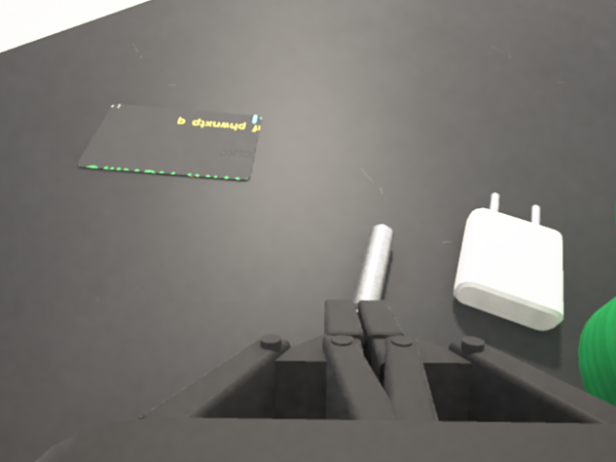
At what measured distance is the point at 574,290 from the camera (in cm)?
17.6

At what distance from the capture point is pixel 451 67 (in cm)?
29.0

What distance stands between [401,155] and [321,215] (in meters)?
0.07

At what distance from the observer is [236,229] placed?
185mm

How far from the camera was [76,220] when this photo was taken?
182 mm

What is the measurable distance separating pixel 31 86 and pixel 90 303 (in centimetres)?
16.4

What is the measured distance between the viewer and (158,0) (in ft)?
1.07

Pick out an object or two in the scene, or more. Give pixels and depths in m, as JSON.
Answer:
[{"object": "card", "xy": [174, 142], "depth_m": 0.218}, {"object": "charger", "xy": [512, 267], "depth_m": 0.162}]

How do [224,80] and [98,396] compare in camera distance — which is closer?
[98,396]

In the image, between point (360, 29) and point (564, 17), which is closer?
point (360, 29)

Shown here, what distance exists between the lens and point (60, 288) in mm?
160

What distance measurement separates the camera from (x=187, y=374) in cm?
14.2

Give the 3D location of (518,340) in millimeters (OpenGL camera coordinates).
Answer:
(82, -43, -159)

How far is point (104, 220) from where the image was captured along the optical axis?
18.3cm

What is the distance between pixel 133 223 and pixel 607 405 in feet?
0.57

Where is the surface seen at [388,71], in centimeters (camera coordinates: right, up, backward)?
(5.6, 11.0, -28.1)
